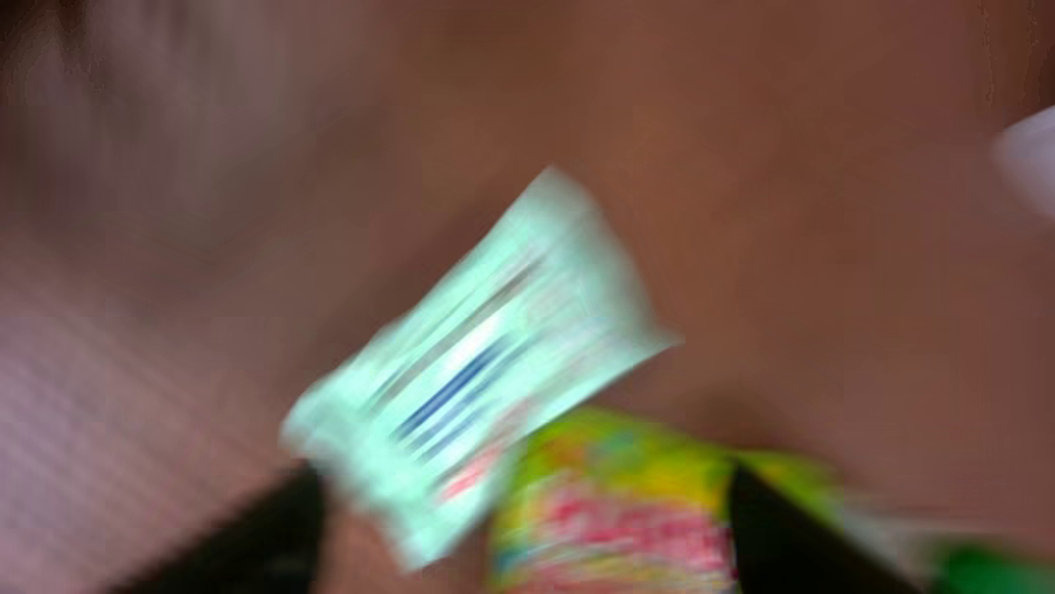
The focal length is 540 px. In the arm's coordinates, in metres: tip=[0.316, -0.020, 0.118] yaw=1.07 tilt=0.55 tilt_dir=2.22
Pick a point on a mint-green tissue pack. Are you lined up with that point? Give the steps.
Mint-green tissue pack: at (529, 329)
Going straight down, the gripper lands at: (453, 395)
Gap right in the image ≈ 0.031 m
Gap up in the image ≈ 0.026 m
Image right, in the arm's axes = (cos(yaw), sin(yaw)) = (cos(1.07), sin(1.07)) = (0.480, 0.877)
Image up, in the arm's axes = (-sin(yaw), cos(yaw)) = (-0.877, 0.480)
Move = gap right × image right + gap up × image up = 0.031 × (0.480, 0.877) + 0.026 × (-0.877, 0.480) = (-0.008, 0.040) m
New position = tip + move = (0.316, -0.020) + (-0.008, 0.040) = (0.308, 0.020) m
Length of the move = √((-0.008)² + 0.040²) = 0.041 m
Lined up (within 0.02 m)? 0.041 ≥ 0.02, so no
